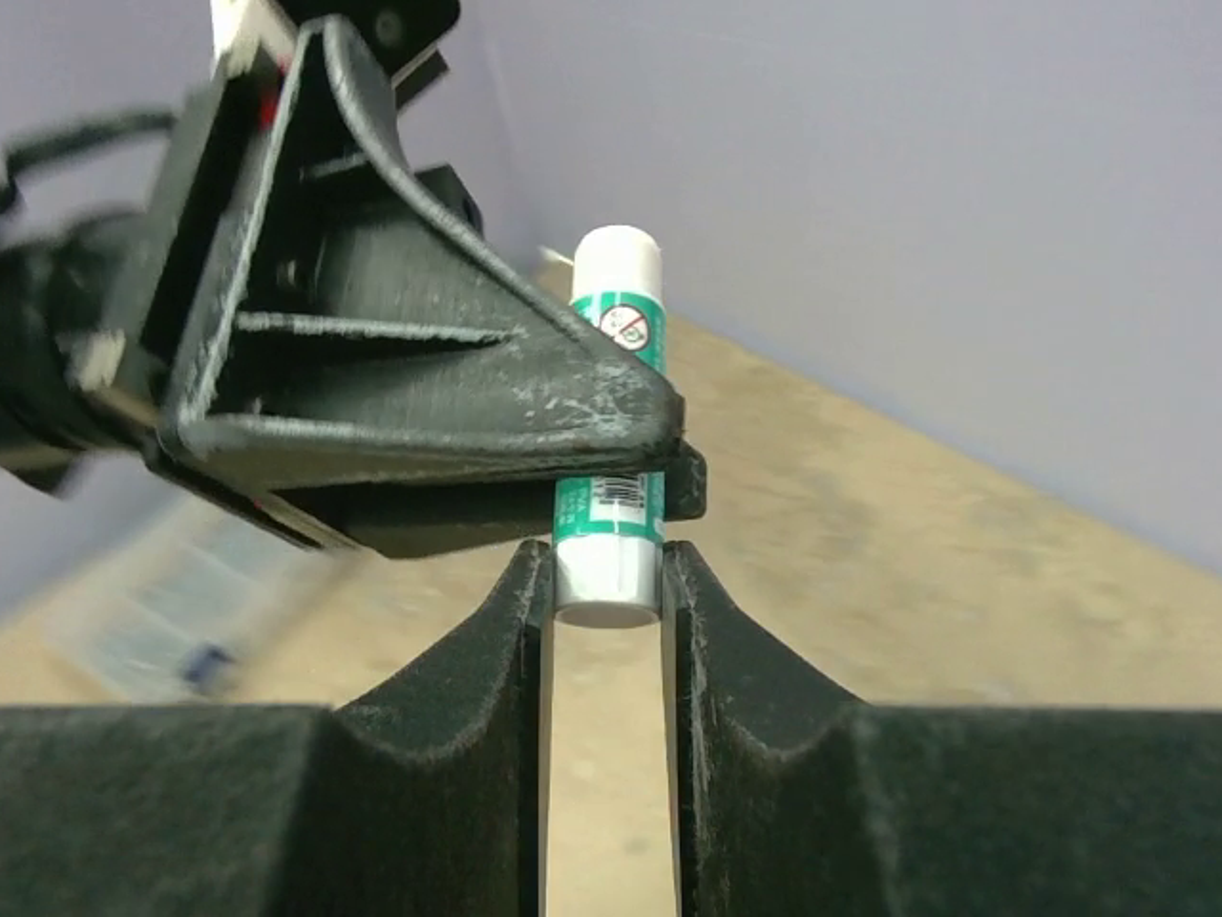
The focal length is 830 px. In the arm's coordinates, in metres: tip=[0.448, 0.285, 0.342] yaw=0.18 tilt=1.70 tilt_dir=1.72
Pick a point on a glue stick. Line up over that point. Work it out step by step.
Glue stick: at (608, 507)
Where the gripper would land: (610, 616)
Gap right in the picture ≈ 0.004 m
Gap up in the picture ≈ 0.006 m
Picture right, in the arm's axes = (cos(yaw), sin(yaw)) = (cos(0.18), sin(0.18)) = (0.984, 0.179)
Picture up, in the arm's axes = (-sin(yaw), cos(yaw)) = (-0.179, 0.984)
Move = gap right × picture right + gap up × picture up = 0.004 × (0.984, 0.179) + 0.006 × (-0.179, 0.984) = (0.003, 0.007) m
Target = tip + move = (0.448, 0.285) + (0.003, 0.007) = (0.451, 0.292) m
Length of the move = √(0.003² + 0.007²) = 0.008 m
Lined up before moving (within 0.02 m)? 0.008 < 0.02, so yes
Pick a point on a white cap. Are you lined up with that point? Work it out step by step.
White cap: at (613, 266)
Where the gripper would land: (610, 616)
Gap right in the picture ≈ 0.009 m
Gap up in the picture ≈ 0.049 m
Picture right, in the arm's axes = (cos(yaw), sin(yaw)) = (cos(0.18), sin(0.18)) = (0.984, 0.179)
Picture up, in the arm's axes = (-sin(yaw), cos(yaw)) = (-0.179, 0.984)
Move = gap right × picture right + gap up × picture up = 0.009 × (0.984, 0.179) + 0.049 × (-0.179, 0.984) = (0.000, 0.050) m
Target = tip + move = (0.448, 0.285) + (0.000, 0.050) = (0.448, 0.335) m
Length of the move = √(0.000² + 0.050²) = 0.050 m
Lined up (within 0.02 m)? 0.050 ≥ 0.02, so no
